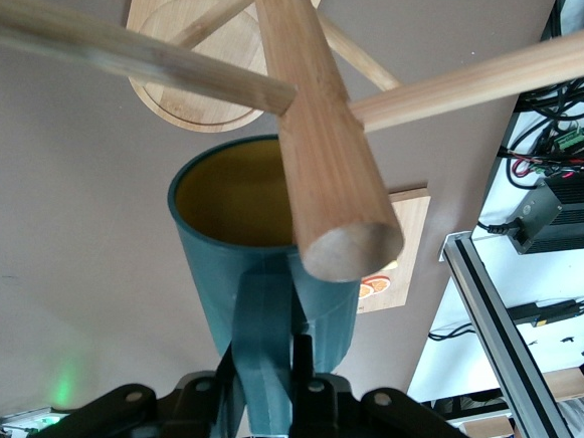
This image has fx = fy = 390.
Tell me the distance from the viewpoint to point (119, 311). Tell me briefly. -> That's 0.667 m.
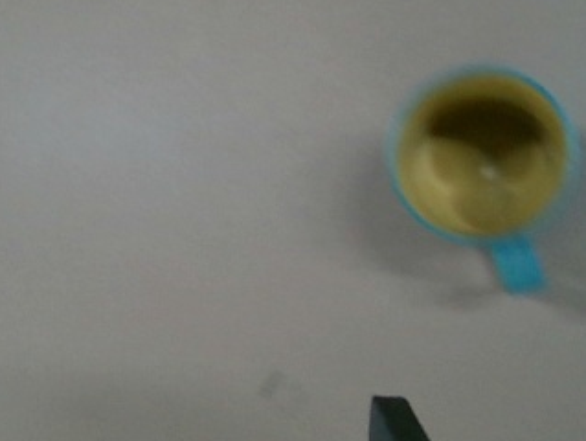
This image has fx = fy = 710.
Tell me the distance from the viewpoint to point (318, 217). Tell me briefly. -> That's 0.457 m.
